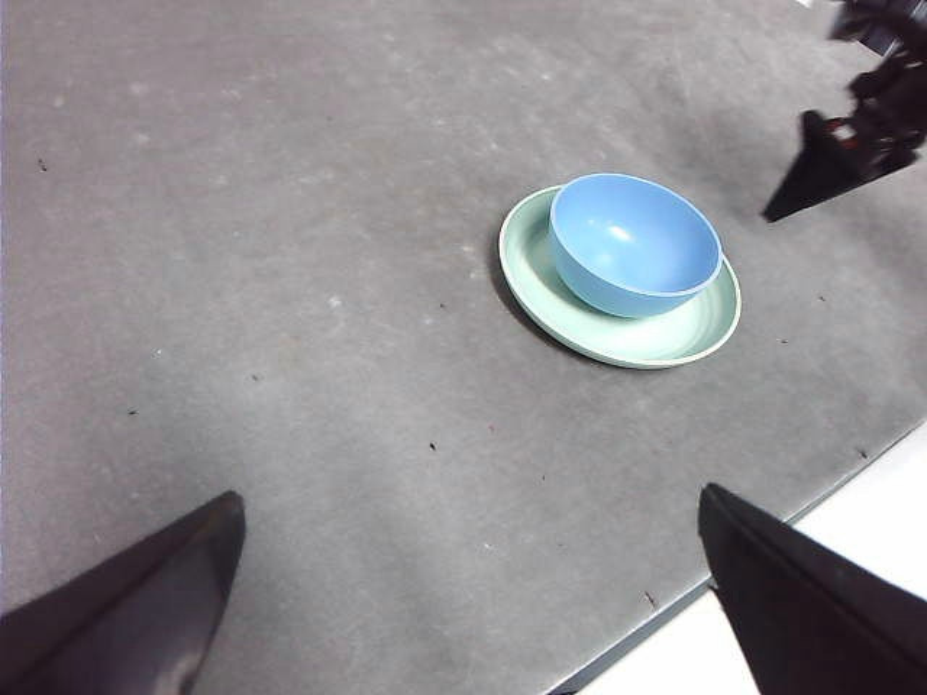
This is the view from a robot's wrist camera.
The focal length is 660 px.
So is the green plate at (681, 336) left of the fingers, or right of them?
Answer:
Right
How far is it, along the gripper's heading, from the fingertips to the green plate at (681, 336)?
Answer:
0.381 m
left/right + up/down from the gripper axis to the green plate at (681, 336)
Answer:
Right 0.161 m, down 0.101 m
